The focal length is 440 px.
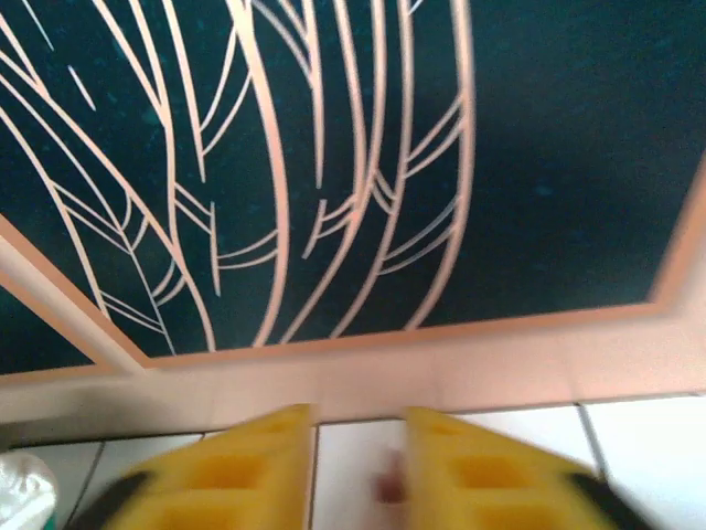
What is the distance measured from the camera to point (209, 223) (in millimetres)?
205

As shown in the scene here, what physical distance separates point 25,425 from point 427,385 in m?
0.345

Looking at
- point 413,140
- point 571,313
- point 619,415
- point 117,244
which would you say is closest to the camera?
point 413,140

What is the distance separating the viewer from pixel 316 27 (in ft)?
0.469

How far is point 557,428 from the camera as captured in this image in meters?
0.307

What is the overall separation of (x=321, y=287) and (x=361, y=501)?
0.171 m

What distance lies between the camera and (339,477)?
320 millimetres

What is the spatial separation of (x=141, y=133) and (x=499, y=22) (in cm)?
13.8

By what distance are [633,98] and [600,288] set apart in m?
0.106

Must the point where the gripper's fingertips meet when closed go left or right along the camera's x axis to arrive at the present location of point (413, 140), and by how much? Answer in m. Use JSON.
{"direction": "right", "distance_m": 0.023}

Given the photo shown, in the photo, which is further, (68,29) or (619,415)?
(619,415)

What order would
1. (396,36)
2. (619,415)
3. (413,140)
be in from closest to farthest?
(396,36), (413,140), (619,415)

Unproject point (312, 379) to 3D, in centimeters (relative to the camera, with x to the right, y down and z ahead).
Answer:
(-2.6, 7.7, 30.3)

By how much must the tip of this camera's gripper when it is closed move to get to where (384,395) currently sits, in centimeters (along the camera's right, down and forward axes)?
(2.3, 5.9, 22.2)

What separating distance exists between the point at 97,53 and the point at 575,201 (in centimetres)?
19.6

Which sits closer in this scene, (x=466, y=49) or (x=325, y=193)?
(x=466, y=49)

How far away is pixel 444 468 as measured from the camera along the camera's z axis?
6.6 cm

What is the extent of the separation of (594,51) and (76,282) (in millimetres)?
263

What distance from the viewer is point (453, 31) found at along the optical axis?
0.143 meters

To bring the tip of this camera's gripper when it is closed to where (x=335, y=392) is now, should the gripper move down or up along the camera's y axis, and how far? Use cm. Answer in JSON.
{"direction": "down", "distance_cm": 5.6}

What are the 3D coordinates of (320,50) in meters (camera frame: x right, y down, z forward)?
(-0.010, -0.074, 0.148)

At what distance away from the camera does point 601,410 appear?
1.010ft

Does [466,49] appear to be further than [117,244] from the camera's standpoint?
No

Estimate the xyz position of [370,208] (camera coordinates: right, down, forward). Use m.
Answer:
(0.009, -0.027, 0.196)

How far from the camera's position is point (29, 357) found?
0.294m

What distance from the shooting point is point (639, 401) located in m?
0.306

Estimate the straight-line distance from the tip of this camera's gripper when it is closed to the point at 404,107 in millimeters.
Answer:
117
